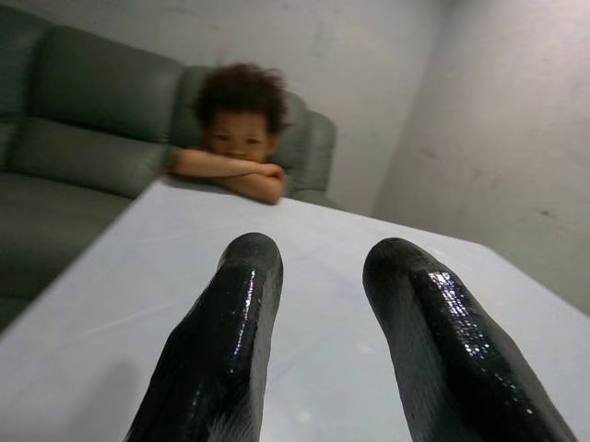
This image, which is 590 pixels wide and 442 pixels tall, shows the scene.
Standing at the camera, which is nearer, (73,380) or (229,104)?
(73,380)

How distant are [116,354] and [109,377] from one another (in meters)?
0.020

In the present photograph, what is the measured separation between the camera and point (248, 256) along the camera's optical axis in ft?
0.277

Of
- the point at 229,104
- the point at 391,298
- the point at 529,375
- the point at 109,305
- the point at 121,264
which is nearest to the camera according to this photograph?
the point at 529,375

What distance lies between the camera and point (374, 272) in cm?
9.9

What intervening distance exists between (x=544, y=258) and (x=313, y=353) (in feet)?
2.962

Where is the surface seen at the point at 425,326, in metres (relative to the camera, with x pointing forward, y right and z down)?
(0.068, 0.023, 0.020)

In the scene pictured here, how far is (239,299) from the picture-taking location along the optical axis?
0.068 meters

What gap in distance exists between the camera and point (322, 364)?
0.995 ft

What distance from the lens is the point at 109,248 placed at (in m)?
0.373

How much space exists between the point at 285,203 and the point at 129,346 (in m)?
0.577

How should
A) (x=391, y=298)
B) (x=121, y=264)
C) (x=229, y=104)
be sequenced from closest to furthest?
1. (x=391, y=298)
2. (x=121, y=264)
3. (x=229, y=104)

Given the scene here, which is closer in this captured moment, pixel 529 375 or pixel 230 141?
pixel 529 375

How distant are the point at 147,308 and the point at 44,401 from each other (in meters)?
0.108

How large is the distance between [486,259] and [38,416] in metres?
0.787

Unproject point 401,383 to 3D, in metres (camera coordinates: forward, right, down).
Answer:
(0.080, 0.021, 0.035)

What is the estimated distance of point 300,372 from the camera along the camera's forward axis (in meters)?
0.286

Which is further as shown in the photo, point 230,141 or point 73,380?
point 230,141

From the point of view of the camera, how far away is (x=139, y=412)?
0.185 feet

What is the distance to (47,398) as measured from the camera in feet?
0.649

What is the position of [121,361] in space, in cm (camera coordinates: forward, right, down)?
(23.9, -11.6, 9.1)

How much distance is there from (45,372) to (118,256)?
0.531ft

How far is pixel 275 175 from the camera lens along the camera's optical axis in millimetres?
822
